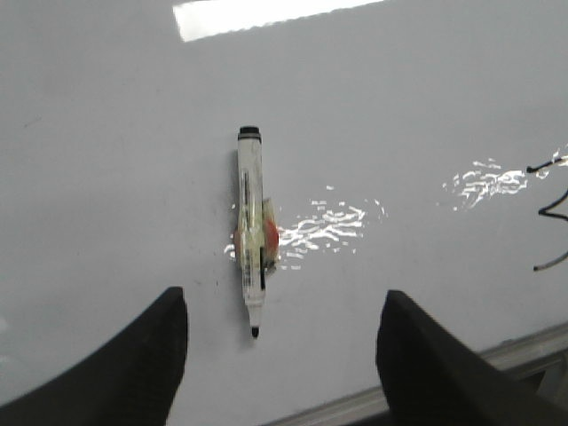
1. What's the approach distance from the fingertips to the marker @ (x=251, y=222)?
15 centimetres
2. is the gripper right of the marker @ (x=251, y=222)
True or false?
true
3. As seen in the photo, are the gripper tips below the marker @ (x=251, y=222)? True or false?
true
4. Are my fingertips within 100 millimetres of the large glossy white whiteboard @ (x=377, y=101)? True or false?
false
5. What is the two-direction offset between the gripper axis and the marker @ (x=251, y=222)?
left 2 centimetres / down 4 centimetres
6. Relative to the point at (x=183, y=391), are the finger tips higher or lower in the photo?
higher
